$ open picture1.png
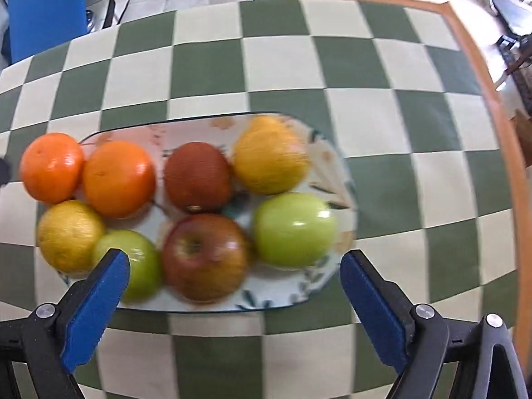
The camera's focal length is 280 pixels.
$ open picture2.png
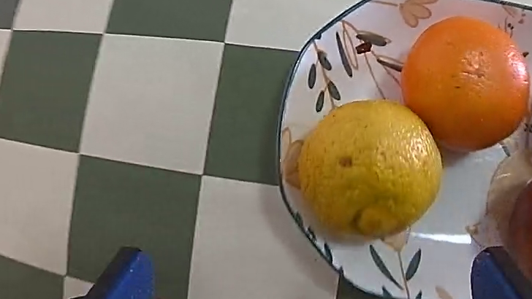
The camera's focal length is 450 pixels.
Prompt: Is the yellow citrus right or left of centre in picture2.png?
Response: right

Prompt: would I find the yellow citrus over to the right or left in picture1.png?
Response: left

